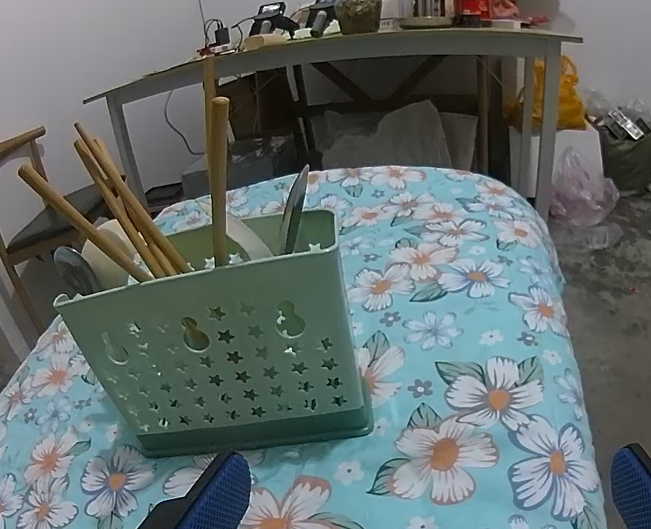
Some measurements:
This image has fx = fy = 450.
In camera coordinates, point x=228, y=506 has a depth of 0.09 metres.
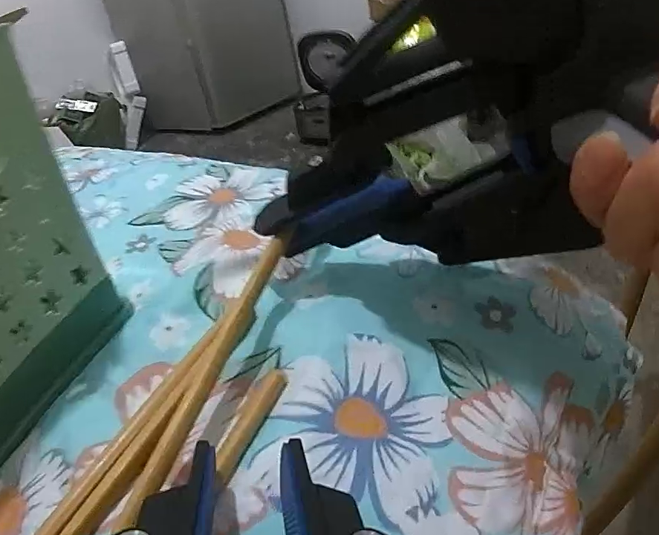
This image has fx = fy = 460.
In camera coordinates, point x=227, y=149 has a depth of 1.75 metres.
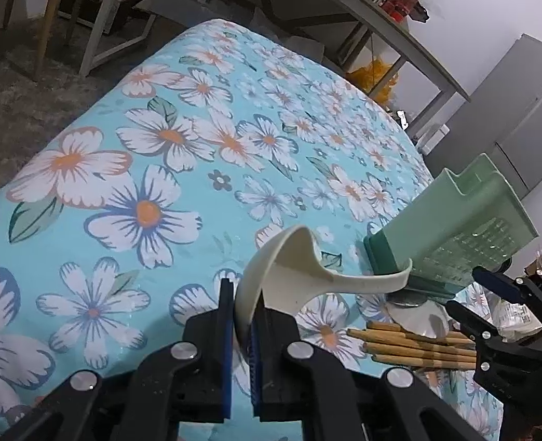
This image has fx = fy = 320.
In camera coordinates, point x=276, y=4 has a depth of 1.51 metres.
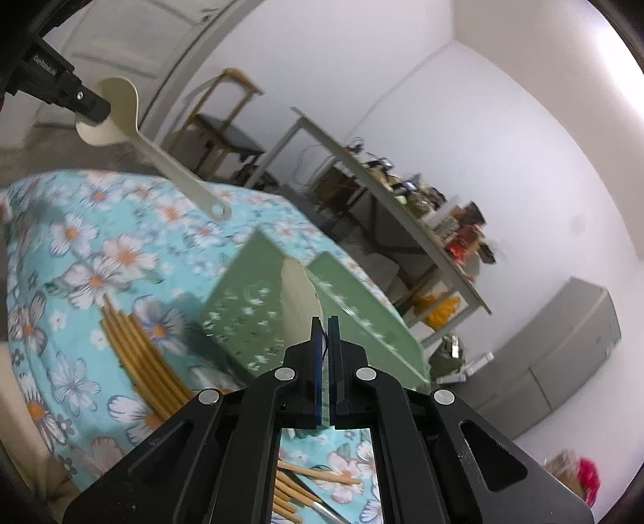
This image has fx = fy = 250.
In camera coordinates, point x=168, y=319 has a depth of 0.20 metres.
